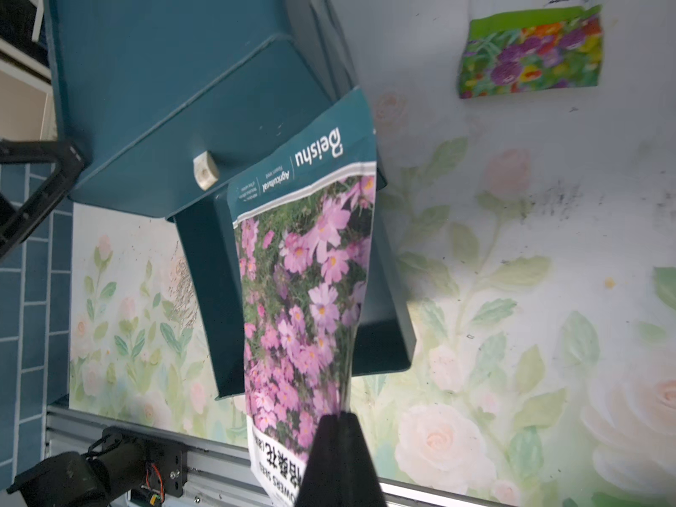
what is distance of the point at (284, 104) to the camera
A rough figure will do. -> 174 mm
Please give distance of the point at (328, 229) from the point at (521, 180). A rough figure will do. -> 268 mm
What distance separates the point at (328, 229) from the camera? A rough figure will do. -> 108 mm
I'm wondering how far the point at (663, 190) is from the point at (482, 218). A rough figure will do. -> 138 mm
